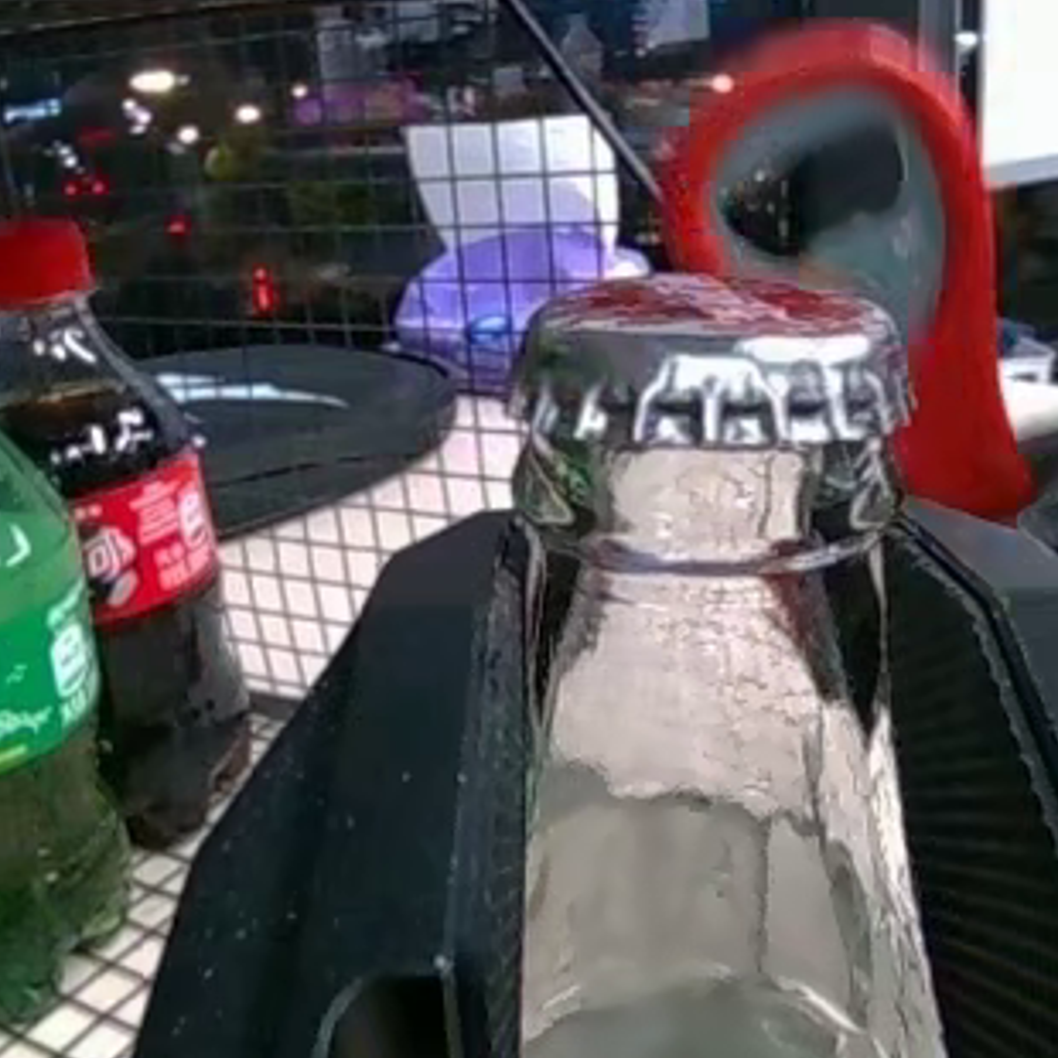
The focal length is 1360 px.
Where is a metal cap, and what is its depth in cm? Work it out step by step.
Location: (636, 360)
Edges: (520, 361), (902, 361)
Span in the image = 902 - 520 = 382 px
Actual span ≈ 2.8 cm
Depth = focal length × actual span / span in the image = 1360 × 2.8 / 382 = 10.0 cm
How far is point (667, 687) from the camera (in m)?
0.10
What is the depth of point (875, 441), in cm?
9.5
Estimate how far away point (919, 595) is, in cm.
9.7
